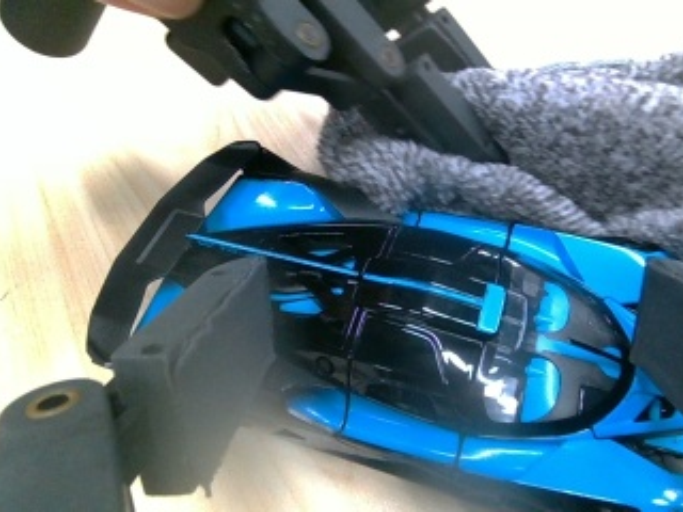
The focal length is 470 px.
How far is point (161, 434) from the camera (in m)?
0.060
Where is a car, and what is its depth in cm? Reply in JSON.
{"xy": [453, 370], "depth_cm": 9.4}
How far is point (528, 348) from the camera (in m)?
0.100
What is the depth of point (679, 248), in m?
0.113
